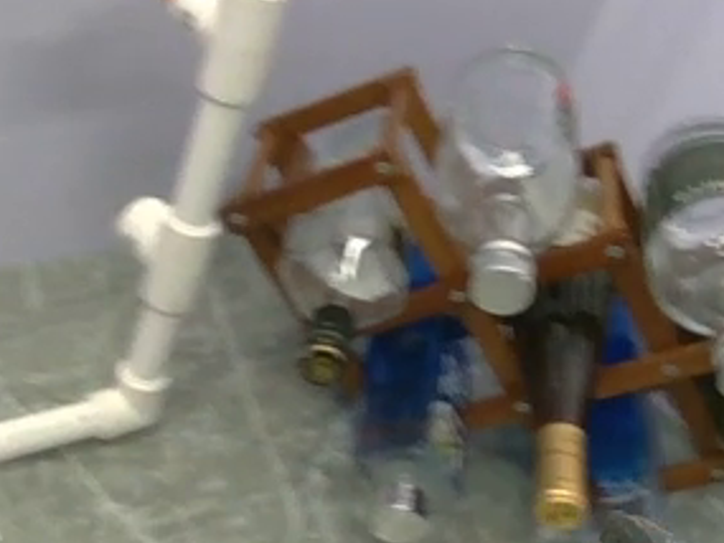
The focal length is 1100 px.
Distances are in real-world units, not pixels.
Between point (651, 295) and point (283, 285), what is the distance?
0.243m

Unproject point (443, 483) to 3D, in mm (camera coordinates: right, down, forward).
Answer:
(52, 137, 698)

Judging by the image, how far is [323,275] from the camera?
70.8cm

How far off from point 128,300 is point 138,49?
19.0cm

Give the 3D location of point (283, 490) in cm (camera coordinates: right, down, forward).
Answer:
(-5.6, 15.4, 75.7)

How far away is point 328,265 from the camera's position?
710 mm

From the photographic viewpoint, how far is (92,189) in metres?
0.870

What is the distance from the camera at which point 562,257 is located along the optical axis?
713 millimetres

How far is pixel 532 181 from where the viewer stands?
676 mm

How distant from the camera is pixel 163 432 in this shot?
0.764 metres

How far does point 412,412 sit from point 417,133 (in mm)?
203

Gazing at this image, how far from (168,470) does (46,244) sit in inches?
9.44

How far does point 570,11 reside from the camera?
3.455ft

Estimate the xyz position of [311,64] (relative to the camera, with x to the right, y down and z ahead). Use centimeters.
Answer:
(-4.3, -16.7, 92.5)

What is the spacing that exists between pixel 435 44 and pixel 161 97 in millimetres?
263

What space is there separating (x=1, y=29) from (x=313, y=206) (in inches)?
9.60

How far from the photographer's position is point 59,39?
0.774m

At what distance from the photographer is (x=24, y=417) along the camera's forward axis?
0.697 meters
